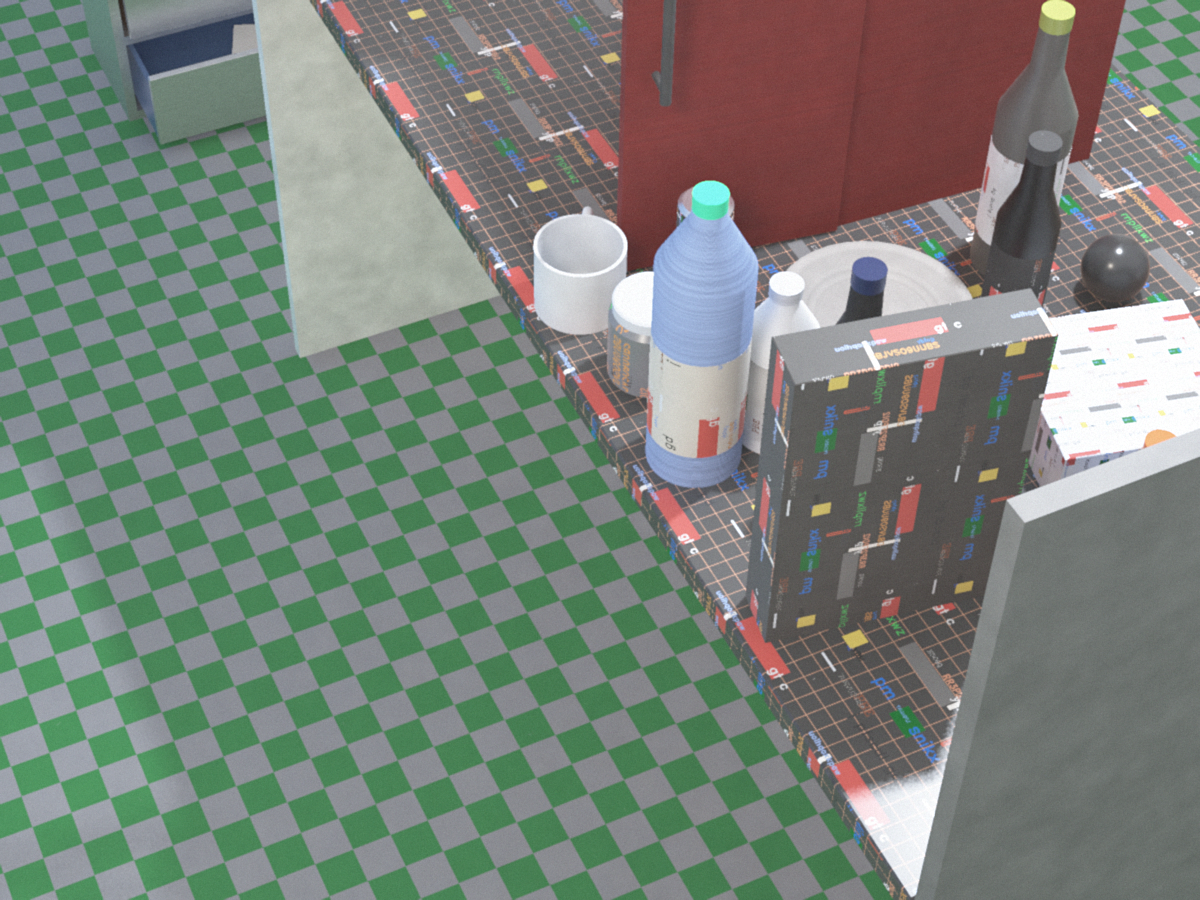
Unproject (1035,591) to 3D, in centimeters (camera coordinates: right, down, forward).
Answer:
(27.2, 8.9, 135.3)

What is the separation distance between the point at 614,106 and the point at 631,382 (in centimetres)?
44.0

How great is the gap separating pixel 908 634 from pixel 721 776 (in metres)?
0.872

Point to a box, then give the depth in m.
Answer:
(892, 460), 1.707 m

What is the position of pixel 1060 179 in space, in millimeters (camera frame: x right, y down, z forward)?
(441, -259, 2070)

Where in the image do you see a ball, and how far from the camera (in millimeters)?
[1115,267], 2087 millimeters

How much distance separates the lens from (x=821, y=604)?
1.821m

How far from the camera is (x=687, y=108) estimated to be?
6.633 ft

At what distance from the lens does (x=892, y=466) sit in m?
1.712

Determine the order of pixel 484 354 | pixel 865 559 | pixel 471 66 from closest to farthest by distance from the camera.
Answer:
pixel 865 559
pixel 471 66
pixel 484 354

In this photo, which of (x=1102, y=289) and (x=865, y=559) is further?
(x=1102, y=289)

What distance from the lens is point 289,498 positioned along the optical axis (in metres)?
2.978

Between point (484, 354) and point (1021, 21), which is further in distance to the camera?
point (484, 354)

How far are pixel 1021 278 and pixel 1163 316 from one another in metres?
0.137

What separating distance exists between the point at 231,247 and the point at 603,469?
28.73 inches

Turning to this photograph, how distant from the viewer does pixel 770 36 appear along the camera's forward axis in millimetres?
1989

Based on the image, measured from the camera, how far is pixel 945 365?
1.641m

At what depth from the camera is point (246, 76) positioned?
3447 mm

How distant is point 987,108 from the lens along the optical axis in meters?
2.169
